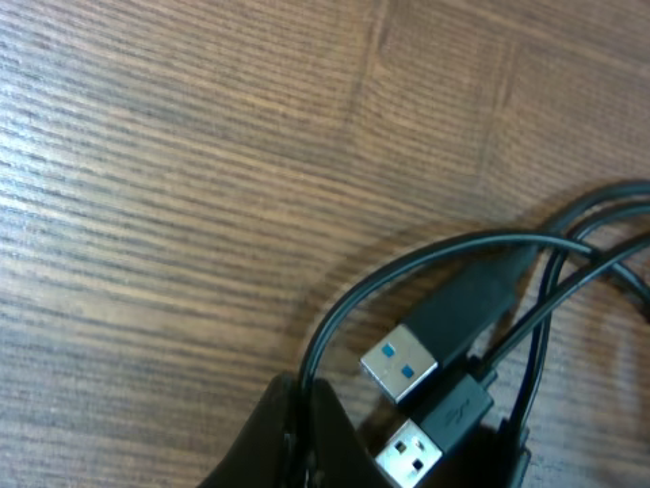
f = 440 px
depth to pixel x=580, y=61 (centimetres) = 12.2
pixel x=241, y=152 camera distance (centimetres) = 9.9
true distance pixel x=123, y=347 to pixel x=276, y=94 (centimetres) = 6.5
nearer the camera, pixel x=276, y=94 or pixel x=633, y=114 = pixel x=276, y=94
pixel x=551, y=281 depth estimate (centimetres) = 11.5
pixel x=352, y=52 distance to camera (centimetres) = 10.6
